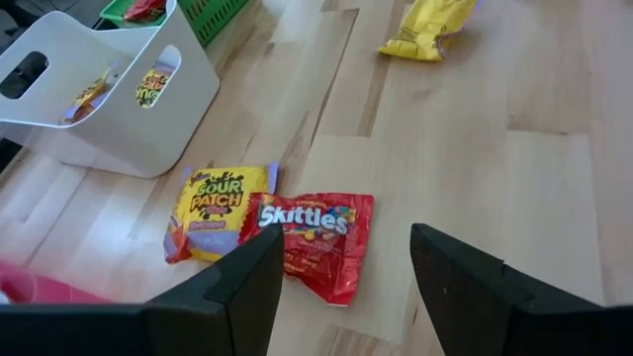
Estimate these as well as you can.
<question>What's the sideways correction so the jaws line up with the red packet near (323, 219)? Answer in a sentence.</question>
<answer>That's 8 mm to the left.</answer>
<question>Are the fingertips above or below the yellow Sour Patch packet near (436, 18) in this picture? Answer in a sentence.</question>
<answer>The fingertips appear below the yellow Sour Patch packet near (436, 18) in the picture.</answer>
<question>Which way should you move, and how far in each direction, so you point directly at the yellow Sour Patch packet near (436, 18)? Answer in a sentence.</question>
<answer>Shift it 80 mm to the right and 90 mm up.</answer>
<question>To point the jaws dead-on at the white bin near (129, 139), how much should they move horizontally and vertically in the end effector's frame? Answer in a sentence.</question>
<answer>Translate 151 mm to the left and 4 mm up.</answer>
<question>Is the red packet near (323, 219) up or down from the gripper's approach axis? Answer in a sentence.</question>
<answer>For pointing at the red packet near (323, 219), the required vertical shift in gripper coordinates is down.</answer>
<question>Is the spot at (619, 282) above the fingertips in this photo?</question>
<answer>No.</answer>
